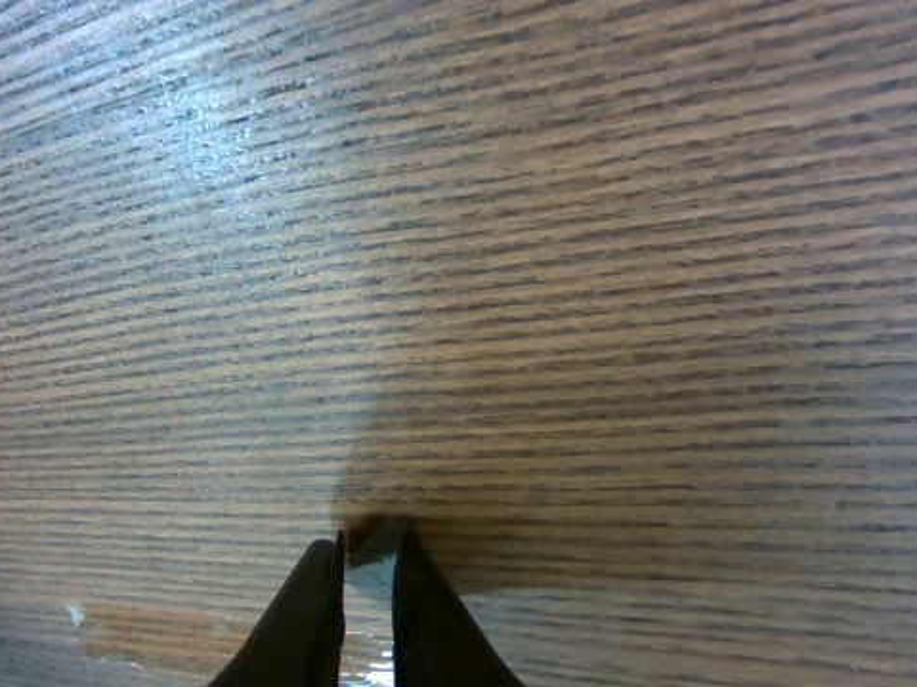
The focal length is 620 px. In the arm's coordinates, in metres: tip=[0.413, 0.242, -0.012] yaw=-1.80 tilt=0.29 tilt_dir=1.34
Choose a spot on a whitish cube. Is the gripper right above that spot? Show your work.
Whitish cube: pixel (367, 544)
Where the gripper would land: (376, 551)
Offset right in the picture ≈ -0.001 m
Offset up in the picture ≈ 0.001 m
Picture right, in the arm's axes = (cos(yaw), sin(yaw)) = (cos(-1.80), sin(-1.80)) = (-0.227, -0.974)
Picture up, in the arm's axes = (-sin(yaw), cos(yaw)) = (0.974, -0.227)
Move = offset right × picture right + offset up × picture up = -0.001 × (-0.227, -0.974) + 0.001 × (0.974, -0.227) = (0.001, 0.001) m
New position = tip + move = (0.413, 0.242) + (0.001, 0.001) = (0.414, 0.243) m
Length of the move = √(0.001² + 0.001²) = 0.001 m
Lined up (within 0.02 m)? 0.001 < 0.02, so yes
